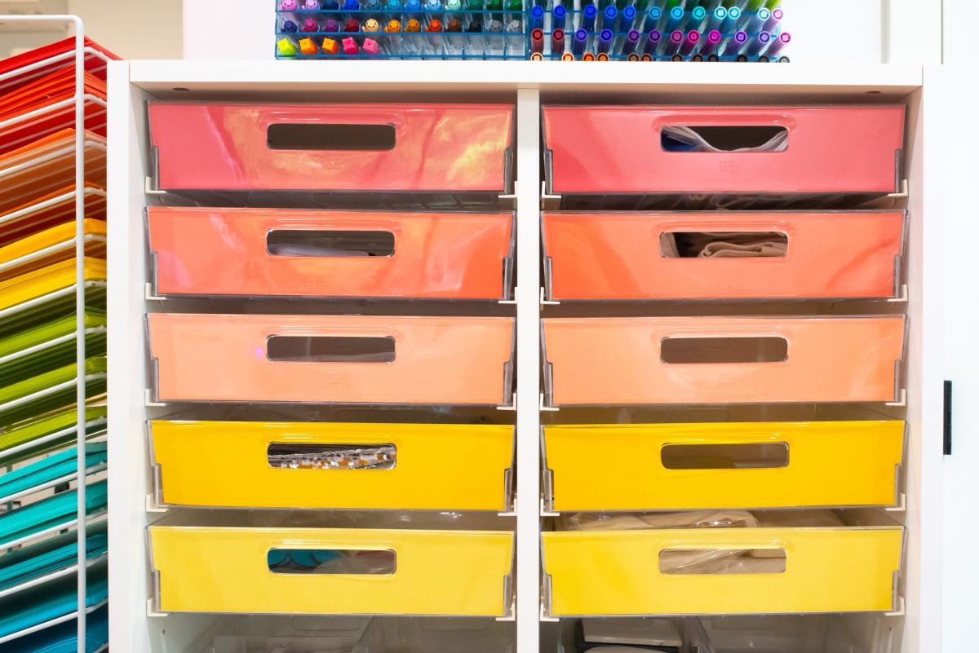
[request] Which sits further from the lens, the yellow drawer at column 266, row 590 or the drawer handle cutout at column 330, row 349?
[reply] Probably the drawer handle cutout.
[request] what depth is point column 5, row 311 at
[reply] Roughly 0.682m.
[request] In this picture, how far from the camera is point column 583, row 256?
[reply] It's roughly 0.672m from the lens.
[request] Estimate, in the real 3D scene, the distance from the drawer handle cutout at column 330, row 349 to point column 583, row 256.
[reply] Around 0.313m, point to point.
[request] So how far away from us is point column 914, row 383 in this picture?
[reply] Maybe 0.671m.
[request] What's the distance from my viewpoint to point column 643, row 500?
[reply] Estimated at 0.683m.
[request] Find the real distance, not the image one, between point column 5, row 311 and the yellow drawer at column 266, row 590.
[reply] Somewhere around 0.358m.
